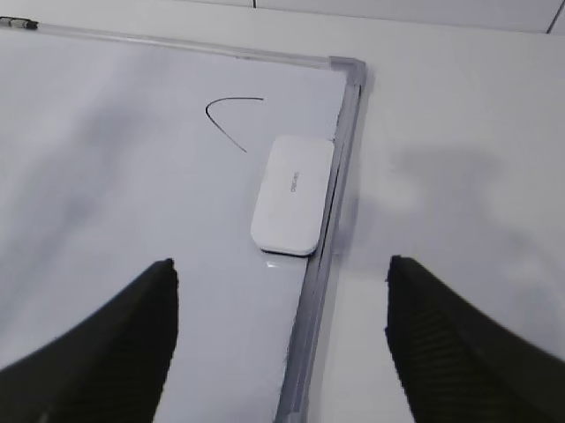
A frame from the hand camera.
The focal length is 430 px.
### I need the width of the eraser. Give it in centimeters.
That'd be about 6.0 cm.

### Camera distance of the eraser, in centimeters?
Roughly 38.6 cm from the viewpoint.

